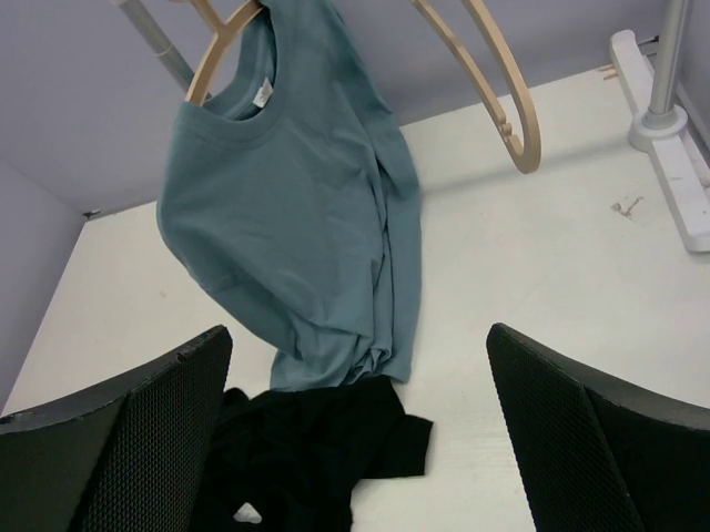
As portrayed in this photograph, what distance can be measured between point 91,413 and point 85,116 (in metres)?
0.878

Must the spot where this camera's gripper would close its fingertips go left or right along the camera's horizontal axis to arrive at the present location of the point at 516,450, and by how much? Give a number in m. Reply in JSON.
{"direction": "right", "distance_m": 0.046}

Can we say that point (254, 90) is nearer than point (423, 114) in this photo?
Yes

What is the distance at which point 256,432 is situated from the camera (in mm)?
486

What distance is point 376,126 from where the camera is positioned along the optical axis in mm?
649

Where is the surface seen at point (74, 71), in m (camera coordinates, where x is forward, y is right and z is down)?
(0.696, -0.467, -0.326)

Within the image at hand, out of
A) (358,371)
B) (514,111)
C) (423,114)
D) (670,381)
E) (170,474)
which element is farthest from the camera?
(423,114)

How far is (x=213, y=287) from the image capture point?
16.63 inches

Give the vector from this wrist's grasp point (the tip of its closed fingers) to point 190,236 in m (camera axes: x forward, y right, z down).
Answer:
(0.239, -0.154, -0.050)

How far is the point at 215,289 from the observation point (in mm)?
424

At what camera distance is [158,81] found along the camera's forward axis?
0.707m

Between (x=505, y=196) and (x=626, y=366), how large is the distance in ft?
0.845

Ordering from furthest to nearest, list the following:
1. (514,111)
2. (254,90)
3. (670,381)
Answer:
1. (514,111)
2. (254,90)
3. (670,381)

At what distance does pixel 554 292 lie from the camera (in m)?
0.491

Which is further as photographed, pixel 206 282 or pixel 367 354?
pixel 367 354

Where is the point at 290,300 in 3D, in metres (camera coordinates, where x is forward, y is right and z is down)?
(0.465, -0.078, 0.030)

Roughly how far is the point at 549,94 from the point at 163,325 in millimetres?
695

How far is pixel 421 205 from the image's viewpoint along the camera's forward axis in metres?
0.625

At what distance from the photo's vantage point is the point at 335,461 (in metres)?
0.463

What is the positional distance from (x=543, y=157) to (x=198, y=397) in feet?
1.909

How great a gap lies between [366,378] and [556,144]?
404 millimetres

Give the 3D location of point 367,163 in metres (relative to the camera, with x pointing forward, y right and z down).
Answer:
(0.620, 0.005, -0.155)

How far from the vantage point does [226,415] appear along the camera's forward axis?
1.730ft

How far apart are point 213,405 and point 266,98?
40.2 cm

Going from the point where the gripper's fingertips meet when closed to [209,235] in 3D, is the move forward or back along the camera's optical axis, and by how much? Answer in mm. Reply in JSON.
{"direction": "forward", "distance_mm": 250}

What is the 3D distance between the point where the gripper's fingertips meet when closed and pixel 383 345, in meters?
0.346
